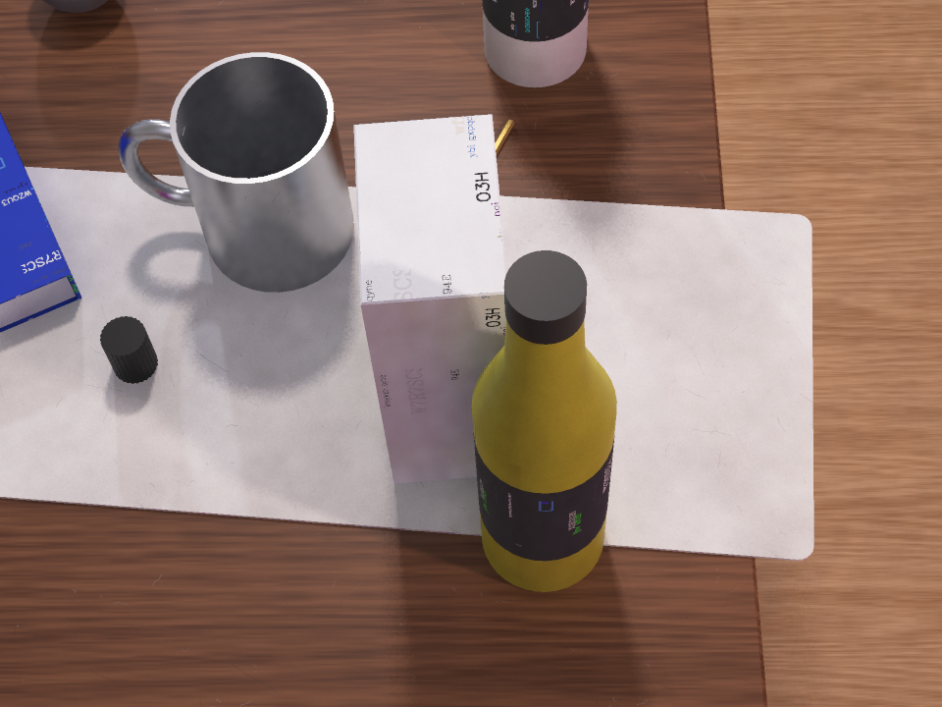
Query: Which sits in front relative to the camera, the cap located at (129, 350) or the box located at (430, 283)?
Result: the box
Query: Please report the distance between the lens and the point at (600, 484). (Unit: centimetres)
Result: 67.3 cm
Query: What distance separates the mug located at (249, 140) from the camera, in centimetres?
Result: 85.0 cm
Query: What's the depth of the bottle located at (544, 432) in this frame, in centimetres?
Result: 62.0 cm
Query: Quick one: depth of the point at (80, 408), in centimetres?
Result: 81.1 cm
